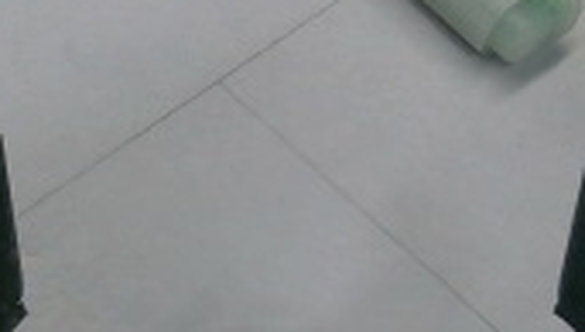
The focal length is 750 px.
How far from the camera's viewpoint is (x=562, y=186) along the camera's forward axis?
15.3 centimetres

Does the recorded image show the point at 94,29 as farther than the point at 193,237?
Yes

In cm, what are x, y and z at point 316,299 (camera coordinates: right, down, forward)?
(0.4, 2.5, 13.6)

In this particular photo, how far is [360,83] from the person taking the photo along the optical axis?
166mm

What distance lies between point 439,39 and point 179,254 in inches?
3.11

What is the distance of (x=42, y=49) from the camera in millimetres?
167

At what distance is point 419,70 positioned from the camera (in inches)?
6.66

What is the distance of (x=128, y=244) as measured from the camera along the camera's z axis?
0.140m

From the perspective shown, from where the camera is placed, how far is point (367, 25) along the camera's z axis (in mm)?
176

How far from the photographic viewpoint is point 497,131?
6.33 inches

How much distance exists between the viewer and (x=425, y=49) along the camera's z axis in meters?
0.173

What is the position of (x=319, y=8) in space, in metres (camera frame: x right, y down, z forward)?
(0.006, -0.036, 0.179)

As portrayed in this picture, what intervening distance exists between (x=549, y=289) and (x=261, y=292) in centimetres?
5.4

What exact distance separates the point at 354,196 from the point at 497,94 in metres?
0.042

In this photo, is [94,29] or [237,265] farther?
[94,29]

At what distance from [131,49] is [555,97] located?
0.307ft

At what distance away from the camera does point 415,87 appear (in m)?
0.166

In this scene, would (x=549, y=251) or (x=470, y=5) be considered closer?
(x=549, y=251)

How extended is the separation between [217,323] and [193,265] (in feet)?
0.042

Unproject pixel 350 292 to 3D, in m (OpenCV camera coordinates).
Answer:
(0.011, 0.024, 0.137)
